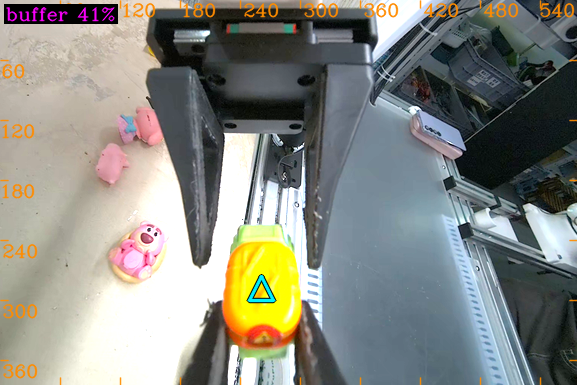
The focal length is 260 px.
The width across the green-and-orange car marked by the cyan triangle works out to 1.0 in.
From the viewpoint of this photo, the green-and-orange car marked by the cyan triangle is 3.2 in away.
